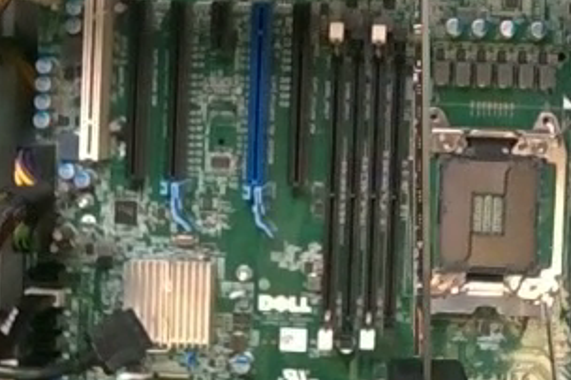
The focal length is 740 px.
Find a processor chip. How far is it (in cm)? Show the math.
Location: (487, 194)
Edge pixels: (484, 274), (492, 158)
Size in pixels = √((492 - 484)² + (274 - 158)²) = 116 px
True size ≈ 5.8 cm
Distance from the camera = focal length × true size / size in pixels = 740 × 5.8 / 116 = 37.0 cm
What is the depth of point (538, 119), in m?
0.370
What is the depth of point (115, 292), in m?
0.377
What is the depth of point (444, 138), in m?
0.367
